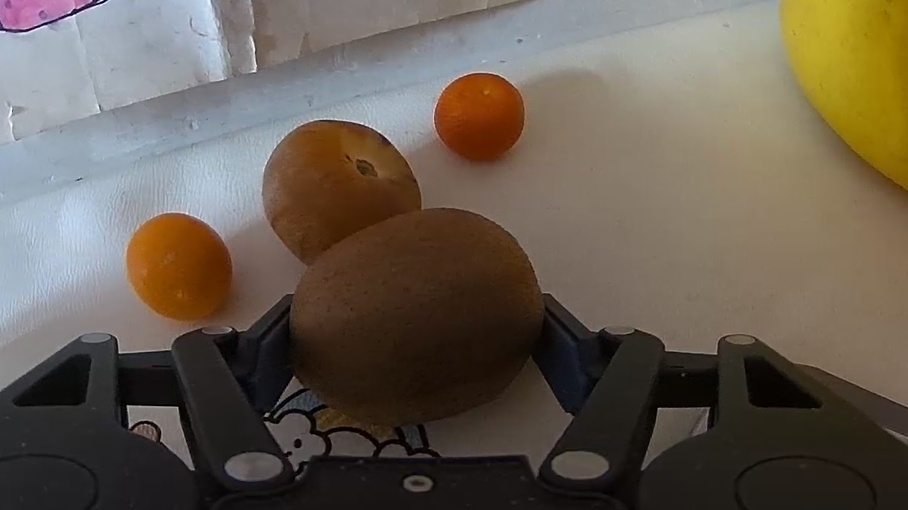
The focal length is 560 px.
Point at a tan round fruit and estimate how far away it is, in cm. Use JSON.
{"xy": [335, 179], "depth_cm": 15.7}
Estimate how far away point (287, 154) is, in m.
0.163
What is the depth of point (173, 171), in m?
0.211
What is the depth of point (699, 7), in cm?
27.5
